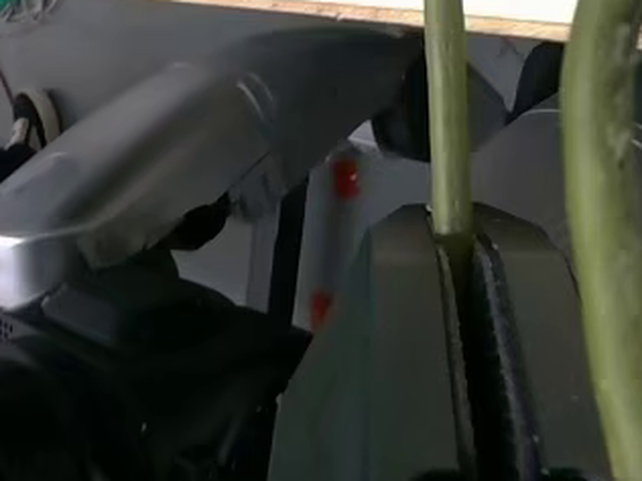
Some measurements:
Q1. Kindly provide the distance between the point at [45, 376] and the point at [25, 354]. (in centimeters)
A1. Close to 1.5 centimeters.

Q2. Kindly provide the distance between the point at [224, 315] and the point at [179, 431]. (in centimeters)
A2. Close to 5.7 centimeters.

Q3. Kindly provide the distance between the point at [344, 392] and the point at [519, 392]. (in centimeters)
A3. Close to 1.4 centimeters.

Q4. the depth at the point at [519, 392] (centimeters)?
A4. Roughly 6.4 centimeters.

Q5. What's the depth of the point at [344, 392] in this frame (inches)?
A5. Somewhere near 2.6 inches.

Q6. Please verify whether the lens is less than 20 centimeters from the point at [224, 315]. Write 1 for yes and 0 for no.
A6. 0

